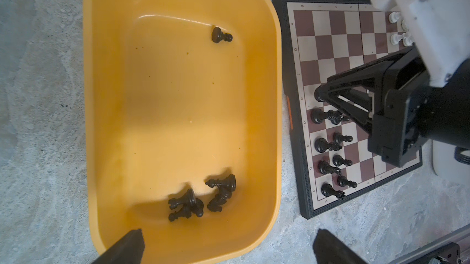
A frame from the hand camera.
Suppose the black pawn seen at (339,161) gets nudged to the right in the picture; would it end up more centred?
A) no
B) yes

A) no

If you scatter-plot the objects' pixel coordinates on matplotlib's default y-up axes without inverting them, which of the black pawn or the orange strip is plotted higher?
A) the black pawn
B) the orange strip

A) the black pawn

